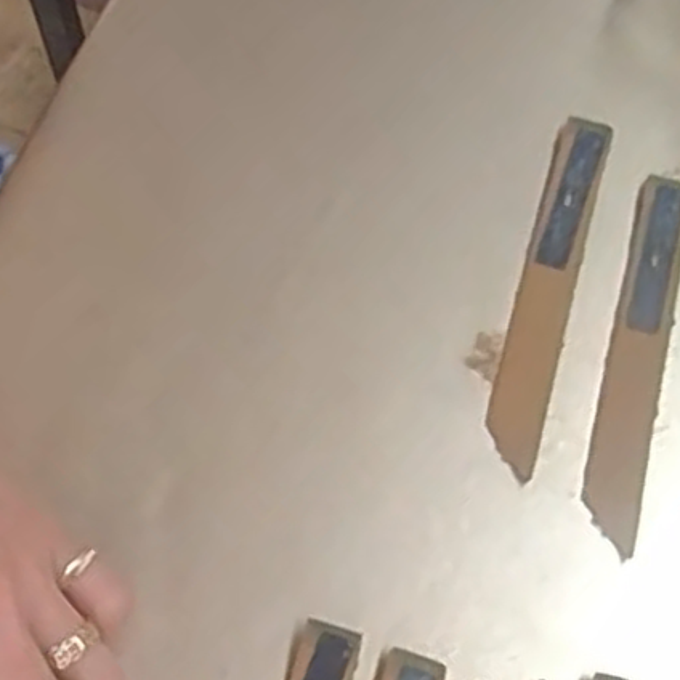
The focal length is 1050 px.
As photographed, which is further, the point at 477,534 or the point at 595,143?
the point at 595,143

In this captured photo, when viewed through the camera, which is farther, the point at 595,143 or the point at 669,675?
the point at 595,143

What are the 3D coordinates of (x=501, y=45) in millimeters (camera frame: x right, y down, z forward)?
(57, -104, 374)

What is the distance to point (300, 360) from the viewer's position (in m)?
0.323

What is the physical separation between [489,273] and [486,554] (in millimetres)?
91

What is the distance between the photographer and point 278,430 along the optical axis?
1.020 ft

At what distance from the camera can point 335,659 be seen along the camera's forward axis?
28.1 cm

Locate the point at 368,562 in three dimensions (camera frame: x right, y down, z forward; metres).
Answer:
(0.008, 0.063, 0.297)

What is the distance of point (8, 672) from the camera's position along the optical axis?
0.242m

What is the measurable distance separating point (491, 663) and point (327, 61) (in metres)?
0.213

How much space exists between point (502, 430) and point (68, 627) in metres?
0.136

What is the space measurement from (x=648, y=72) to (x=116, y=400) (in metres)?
0.215

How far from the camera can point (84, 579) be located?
10.67 inches

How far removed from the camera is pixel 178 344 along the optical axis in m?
0.323

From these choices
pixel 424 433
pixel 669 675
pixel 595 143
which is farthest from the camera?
pixel 595 143

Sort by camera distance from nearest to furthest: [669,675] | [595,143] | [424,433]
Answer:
[669,675]
[424,433]
[595,143]

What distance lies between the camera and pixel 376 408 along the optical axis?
31.6 cm

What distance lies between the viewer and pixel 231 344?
324 millimetres

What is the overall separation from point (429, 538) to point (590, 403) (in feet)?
0.212

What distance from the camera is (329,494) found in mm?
303

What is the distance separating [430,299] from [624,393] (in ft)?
0.217

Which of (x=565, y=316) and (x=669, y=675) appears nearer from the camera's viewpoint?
(x=669, y=675)

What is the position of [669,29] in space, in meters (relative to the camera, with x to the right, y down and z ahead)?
(0.117, -0.111, 0.376)
